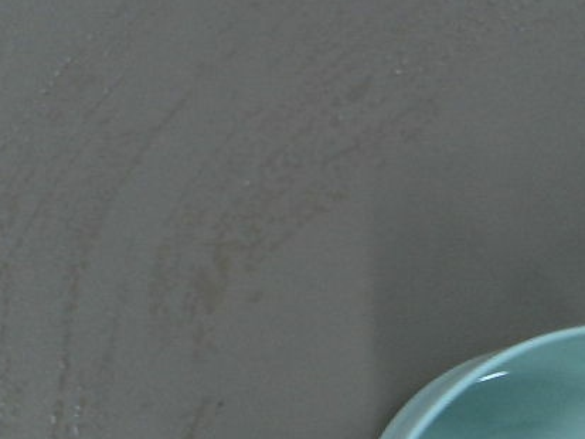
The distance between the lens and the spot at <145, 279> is 17.3 centimetres.
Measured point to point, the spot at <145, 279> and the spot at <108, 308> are 1.2 centimetres apart.
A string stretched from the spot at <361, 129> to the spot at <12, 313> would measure 10.4 centimetres.
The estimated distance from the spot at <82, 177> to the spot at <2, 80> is 3.3 centimetres.
